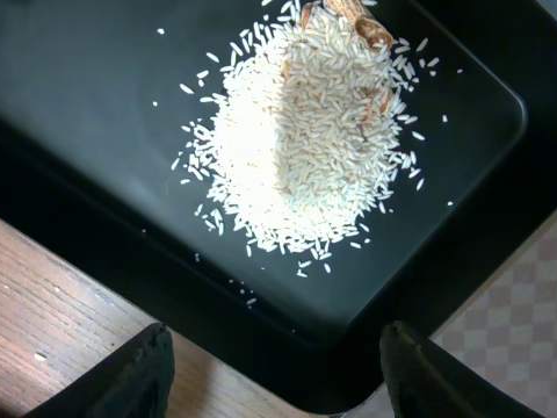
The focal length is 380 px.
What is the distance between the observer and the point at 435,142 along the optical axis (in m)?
0.18

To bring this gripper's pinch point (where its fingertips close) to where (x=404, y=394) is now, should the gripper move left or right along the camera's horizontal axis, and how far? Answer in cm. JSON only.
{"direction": "right", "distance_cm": 3.0}

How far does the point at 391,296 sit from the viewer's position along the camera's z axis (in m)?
0.20

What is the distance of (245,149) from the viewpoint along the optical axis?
18.1cm

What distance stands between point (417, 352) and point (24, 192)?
17.5 cm

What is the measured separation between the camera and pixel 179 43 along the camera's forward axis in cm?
17.1

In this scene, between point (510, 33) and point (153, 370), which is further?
point (510, 33)

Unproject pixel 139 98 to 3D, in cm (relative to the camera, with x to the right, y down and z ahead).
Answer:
(-6.6, -5.2, 17.7)

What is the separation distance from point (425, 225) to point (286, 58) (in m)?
0.11

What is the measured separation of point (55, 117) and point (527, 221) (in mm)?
219

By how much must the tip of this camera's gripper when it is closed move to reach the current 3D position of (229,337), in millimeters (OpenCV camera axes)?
(-22, 28, 86)

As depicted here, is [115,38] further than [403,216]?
No

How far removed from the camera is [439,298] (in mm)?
174

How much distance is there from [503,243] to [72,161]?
0.20 meters

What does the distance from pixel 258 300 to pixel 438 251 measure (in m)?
0.10

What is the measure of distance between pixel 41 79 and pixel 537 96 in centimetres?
22.9

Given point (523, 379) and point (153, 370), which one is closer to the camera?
point (153, 370)

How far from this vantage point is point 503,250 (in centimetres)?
16.0

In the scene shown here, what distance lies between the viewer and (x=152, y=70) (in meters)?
0.17

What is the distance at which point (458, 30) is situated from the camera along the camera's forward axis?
0.17m

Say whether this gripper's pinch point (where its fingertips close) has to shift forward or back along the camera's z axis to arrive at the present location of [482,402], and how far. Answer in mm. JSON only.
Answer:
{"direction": "back", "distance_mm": 38}

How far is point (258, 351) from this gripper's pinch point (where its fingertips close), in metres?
0.10

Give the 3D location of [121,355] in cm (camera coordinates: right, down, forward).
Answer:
(-3.1, 2.9, 7.3)

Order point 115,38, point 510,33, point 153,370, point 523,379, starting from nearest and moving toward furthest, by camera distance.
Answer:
point 153,370
point 510,33
point 115,38
point 523,379

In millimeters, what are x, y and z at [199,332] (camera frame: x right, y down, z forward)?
(-36, 56, 170)

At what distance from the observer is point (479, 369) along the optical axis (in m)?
0.22

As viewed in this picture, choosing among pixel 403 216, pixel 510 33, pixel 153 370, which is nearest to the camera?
pixel 153 370
